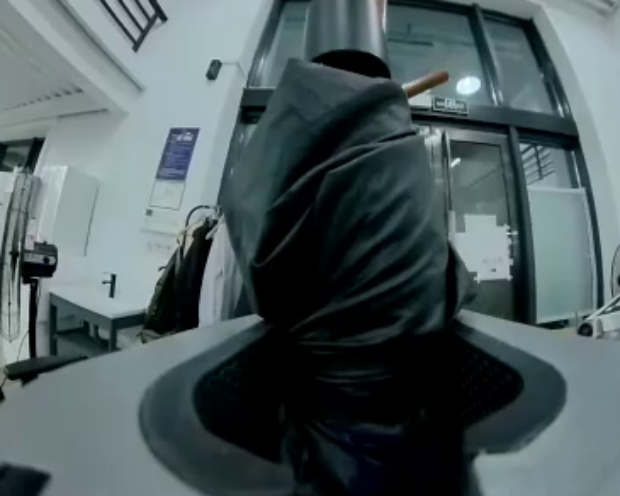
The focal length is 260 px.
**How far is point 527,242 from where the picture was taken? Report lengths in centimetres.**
165.2

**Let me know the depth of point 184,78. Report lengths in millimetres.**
1881

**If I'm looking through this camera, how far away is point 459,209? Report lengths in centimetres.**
179.8

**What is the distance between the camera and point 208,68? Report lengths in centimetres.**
181.0

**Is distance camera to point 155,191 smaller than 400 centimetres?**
Yes

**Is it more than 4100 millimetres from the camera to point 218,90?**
No

